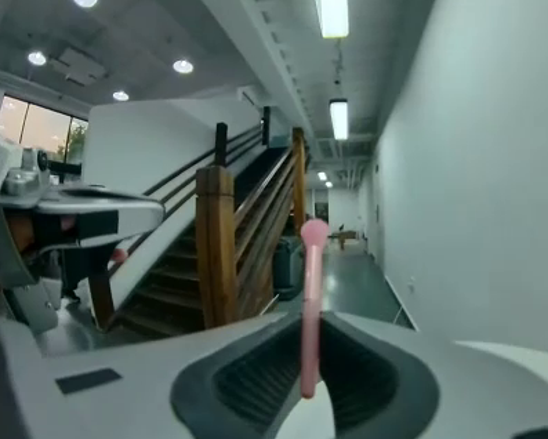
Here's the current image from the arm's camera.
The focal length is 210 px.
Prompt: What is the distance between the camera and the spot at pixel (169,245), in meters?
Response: 2.55 m, roughly.

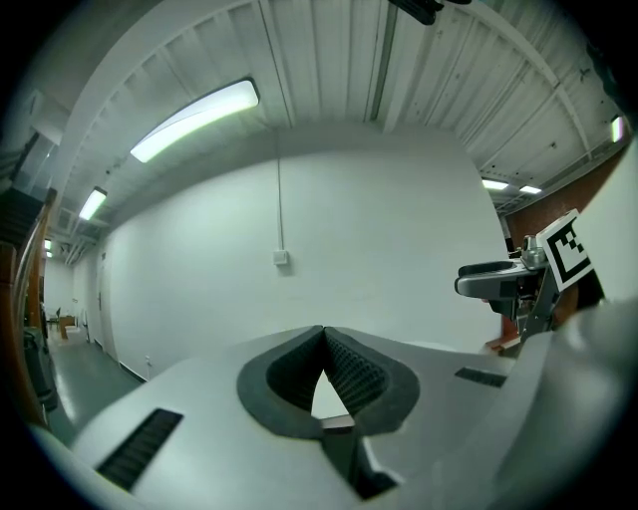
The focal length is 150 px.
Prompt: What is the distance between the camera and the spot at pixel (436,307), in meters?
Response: 0.83 m, roughly.

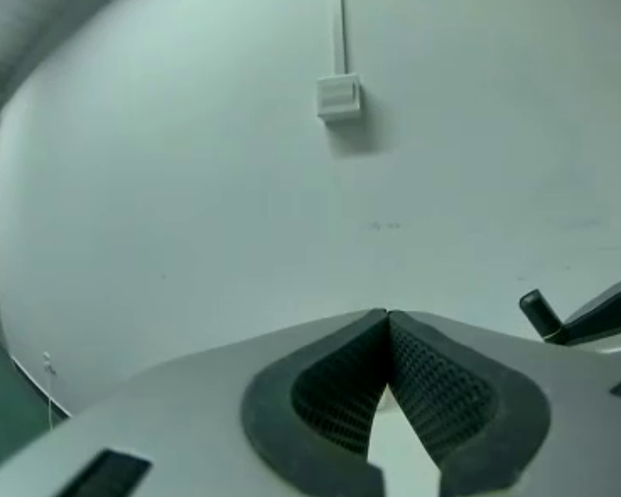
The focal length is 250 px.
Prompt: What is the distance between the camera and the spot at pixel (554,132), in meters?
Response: 0.33 m, roughly.

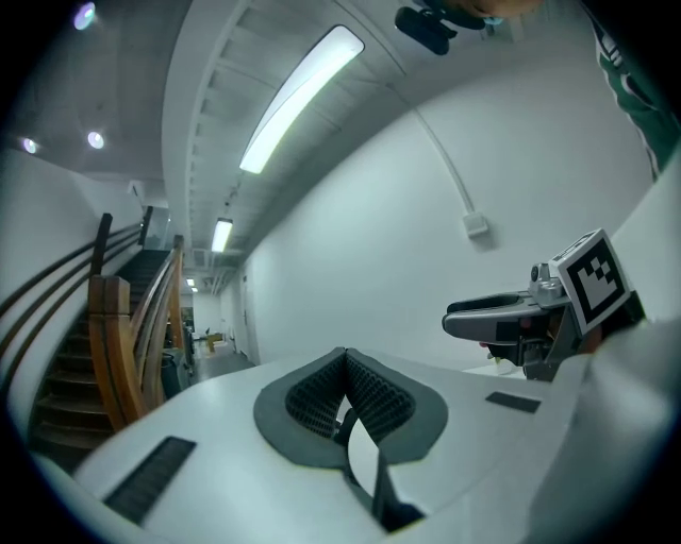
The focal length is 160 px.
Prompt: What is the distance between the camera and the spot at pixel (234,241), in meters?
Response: 3.02 m, roughly.

